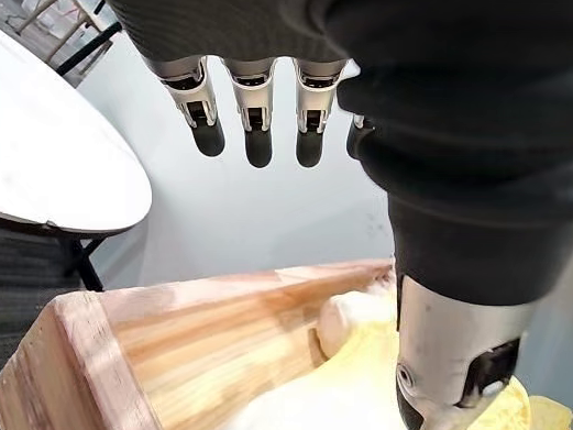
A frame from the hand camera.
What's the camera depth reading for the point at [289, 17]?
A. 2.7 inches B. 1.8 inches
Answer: A. 2.7 inches
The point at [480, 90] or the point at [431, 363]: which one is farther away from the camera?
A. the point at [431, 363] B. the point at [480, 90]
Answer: A. the point at [431, 363]
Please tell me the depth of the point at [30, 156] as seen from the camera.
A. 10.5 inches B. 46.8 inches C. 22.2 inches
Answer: C. 22.2 inches
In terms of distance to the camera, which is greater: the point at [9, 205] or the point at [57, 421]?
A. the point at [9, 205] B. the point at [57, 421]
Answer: A. the point at [9, 205]
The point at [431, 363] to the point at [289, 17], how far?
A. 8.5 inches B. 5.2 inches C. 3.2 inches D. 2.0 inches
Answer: C. 3.2 inches
